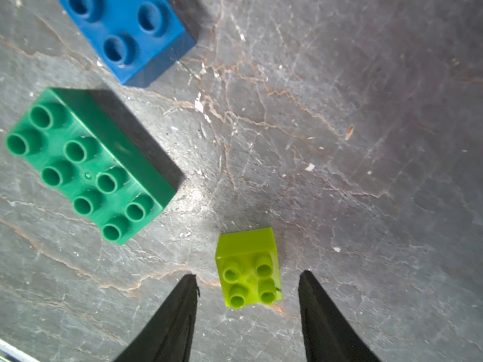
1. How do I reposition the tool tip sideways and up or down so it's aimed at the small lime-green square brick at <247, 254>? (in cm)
right: 0.0 centimeters, then up: 1.1 centimeters
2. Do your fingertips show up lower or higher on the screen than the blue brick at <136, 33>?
lower
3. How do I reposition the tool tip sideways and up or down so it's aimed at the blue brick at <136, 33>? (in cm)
left: 4.1 centimeters, then up: 9.8 centimeters
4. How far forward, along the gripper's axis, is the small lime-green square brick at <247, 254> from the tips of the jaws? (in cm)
1.1 centimeters
